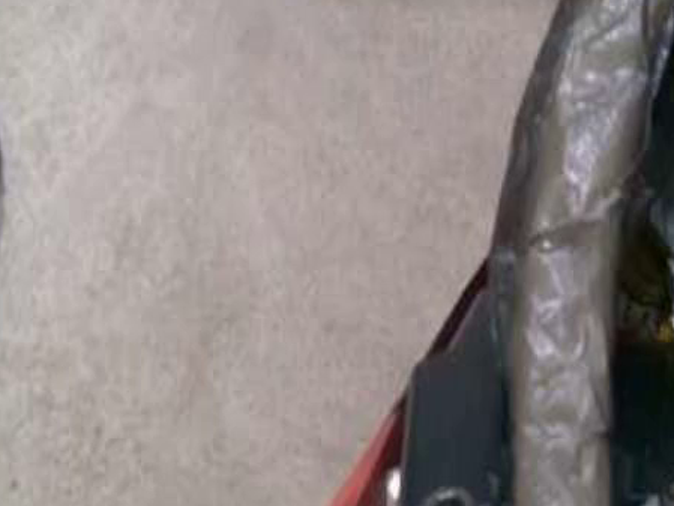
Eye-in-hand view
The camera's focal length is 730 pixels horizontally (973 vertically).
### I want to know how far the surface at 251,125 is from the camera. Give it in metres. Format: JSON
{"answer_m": 0.540}

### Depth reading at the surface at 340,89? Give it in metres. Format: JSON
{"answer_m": 0.539}

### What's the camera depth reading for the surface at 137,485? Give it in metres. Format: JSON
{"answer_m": 0.415}

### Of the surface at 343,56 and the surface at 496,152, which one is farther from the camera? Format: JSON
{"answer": "surface at 343,56"}

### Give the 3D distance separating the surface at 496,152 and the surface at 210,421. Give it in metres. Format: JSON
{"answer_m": 0.218}

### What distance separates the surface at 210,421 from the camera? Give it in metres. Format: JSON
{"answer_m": 0.425}

